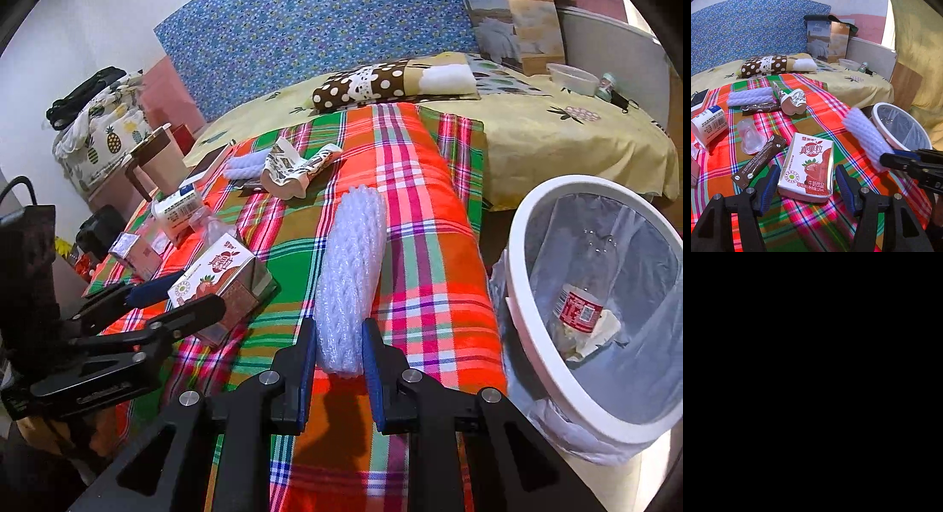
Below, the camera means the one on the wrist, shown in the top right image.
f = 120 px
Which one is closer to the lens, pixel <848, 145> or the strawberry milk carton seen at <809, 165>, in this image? strawberry milk carton seen at <809, 165>
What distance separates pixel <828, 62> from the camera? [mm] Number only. 1157
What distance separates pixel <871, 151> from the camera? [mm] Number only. 156
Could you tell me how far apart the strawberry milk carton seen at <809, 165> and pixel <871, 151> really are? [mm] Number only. 94
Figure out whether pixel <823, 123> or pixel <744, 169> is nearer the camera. pixel <744, 169>
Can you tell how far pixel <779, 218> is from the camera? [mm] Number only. 95
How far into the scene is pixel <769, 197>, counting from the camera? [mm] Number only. 74
